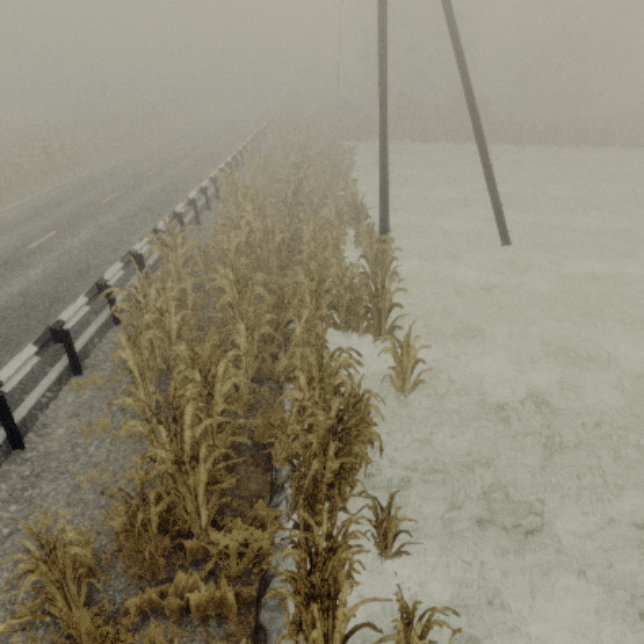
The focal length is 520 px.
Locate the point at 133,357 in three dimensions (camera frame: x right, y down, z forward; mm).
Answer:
(-2611, 510, 7936)

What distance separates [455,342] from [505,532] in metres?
5.18

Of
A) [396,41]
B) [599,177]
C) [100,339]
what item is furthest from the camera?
[396,41]

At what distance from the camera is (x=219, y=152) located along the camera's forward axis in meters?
33.7

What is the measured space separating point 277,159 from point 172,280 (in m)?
19.2

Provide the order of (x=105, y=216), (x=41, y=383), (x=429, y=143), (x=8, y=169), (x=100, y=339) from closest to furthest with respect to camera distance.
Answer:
(x=41, y=383) → (x=100, y=339) → (x=105, y=216) → (x=8, y=169) → (x=429, y=143)

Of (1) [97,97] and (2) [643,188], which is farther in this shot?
(1) [97,97]

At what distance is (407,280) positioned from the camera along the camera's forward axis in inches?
569

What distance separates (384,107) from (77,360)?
32.9 ft

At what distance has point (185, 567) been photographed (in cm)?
574

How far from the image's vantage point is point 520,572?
570cm

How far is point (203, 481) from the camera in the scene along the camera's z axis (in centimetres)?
580

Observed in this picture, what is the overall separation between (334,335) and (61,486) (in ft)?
19.4

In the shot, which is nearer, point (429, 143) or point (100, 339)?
point (100, 339)

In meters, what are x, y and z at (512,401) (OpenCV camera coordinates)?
(3.38, 1.40, 8.79)

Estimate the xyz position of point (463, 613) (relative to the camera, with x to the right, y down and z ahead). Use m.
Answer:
(1.52, 3.11, 5.34)

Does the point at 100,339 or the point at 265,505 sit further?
the point at 100,339

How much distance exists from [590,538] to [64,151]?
34002mm

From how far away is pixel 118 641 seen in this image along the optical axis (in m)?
4.84

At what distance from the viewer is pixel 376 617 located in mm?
5435

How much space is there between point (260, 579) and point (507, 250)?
1268 centimetres
